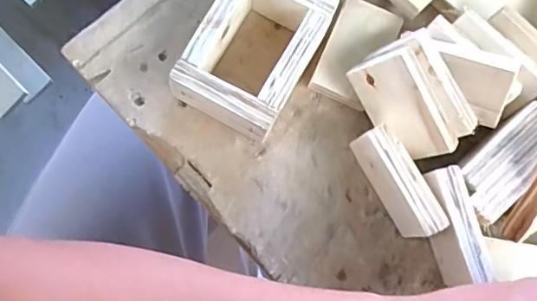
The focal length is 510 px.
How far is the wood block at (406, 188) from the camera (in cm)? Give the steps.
Edges: (367, 130), (430, 236)
Physical size ≈ 7.9 cm
Size in pixels = √((430 - 367)² + (236 - 130)²) = 123 px
Depth = focal length · physical size / size in pixels = 510 · 7.9 / 123 = 32.8 cm
